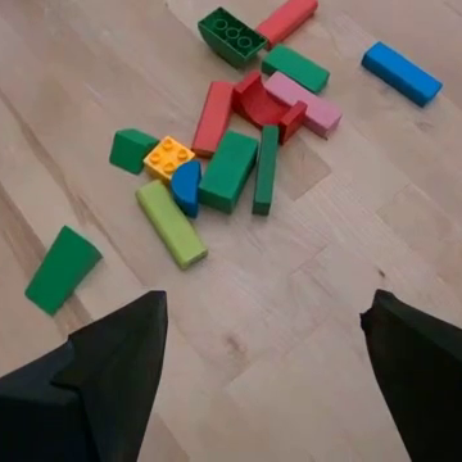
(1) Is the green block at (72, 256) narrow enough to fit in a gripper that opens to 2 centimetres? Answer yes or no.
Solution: no
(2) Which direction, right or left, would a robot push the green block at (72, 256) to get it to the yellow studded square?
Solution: right
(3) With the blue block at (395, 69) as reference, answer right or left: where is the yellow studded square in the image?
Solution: left
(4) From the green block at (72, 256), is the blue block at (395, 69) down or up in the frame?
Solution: up
